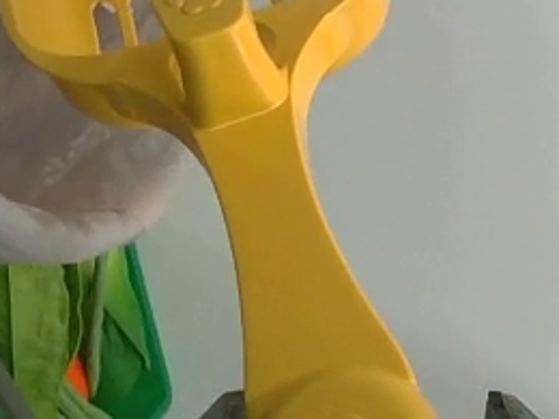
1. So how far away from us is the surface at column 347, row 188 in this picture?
The camera is 69.5 cm from the surface at column 347, row 188.
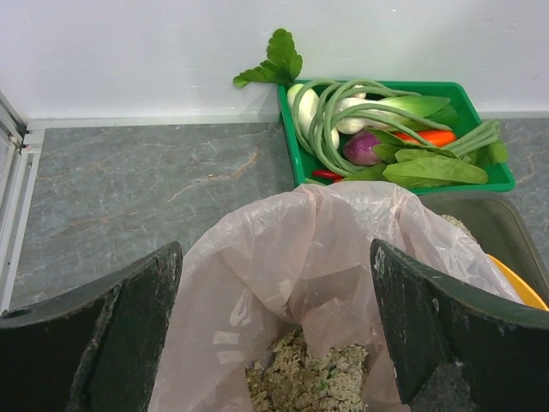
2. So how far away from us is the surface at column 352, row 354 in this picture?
The camera is 40.1 cm from the surface at column 352, row 354.
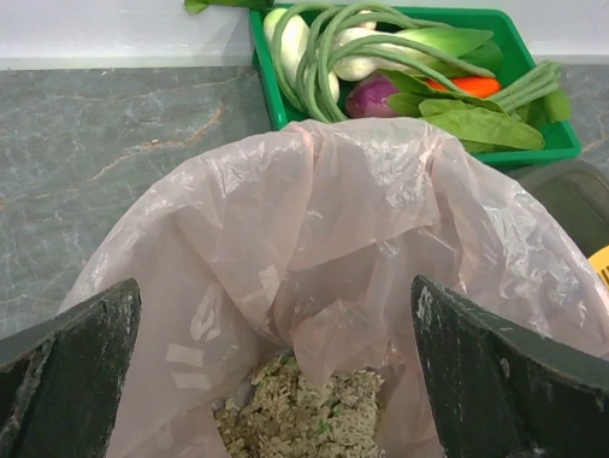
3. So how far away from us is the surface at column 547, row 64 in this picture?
The camera is 59.7 cm from the surface at column 547, row 64.
